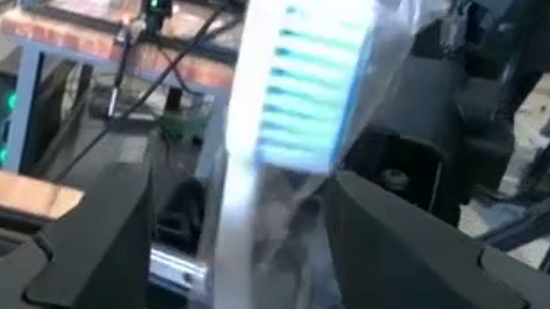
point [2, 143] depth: 79 inches
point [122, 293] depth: 3 inches
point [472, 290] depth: 3 inches
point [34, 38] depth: 60 inches
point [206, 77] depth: 64 inches
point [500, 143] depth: 10 inches
